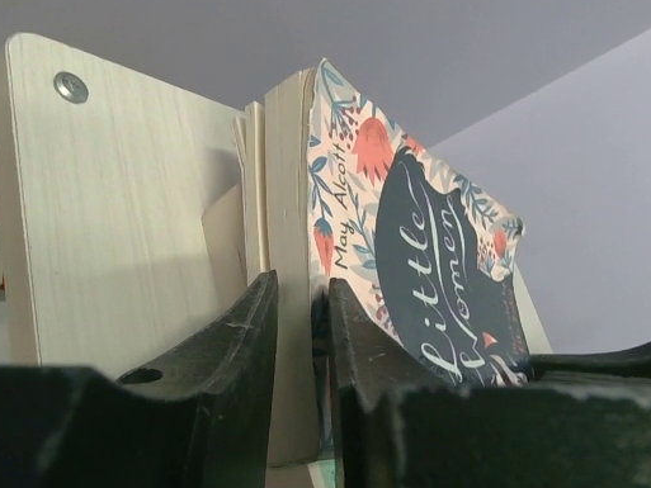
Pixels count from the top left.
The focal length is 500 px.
Which one's nearer, the Little Women paperback at (428, 252) or pixel (500, 75)? Pretty sure it's the Little Women paperback at (428, 252).
what depth is pixel (630, 181) at Around 72.2 cm.
Estimate, in the real 3D scene, the distance from pixel (630, 181) to the Little Women paperback at (428, 252). I get 64.9 cm.
Can you tell if pixel (105, 42) is closer to the camera than the shelf at (112, 212)? Reply YES or NO. NO
How far back from the lens is pixel (174, 154)? 19.5 cm or so.
Measure how much further back pixel (571, 36) is relative to pixel (231, 323). Close to 55.4 cm.
